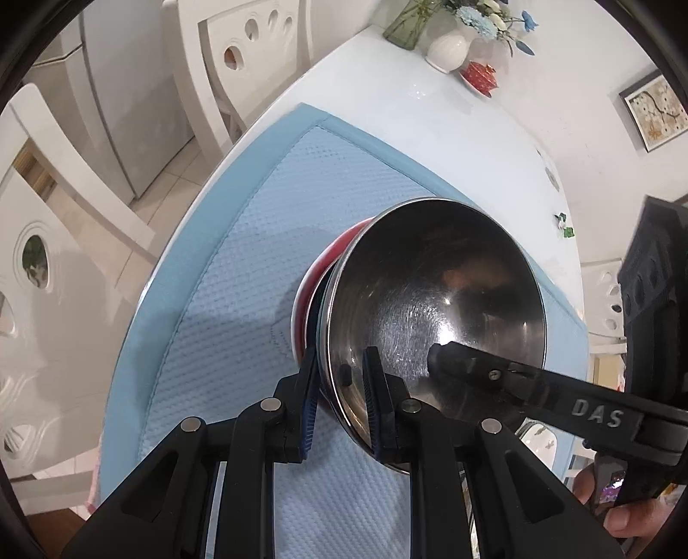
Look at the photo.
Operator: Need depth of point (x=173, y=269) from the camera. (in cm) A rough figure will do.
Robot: Around 17 centimetres
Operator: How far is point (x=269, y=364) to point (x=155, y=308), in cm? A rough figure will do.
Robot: Around 10 centimetres
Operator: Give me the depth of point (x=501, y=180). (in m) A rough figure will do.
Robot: Around 0.39 metres
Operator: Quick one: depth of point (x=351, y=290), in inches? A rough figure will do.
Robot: Around 5 inches
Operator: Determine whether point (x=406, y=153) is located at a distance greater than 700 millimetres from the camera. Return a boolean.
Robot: False
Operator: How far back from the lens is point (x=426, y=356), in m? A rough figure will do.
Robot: Around 0.14 metres
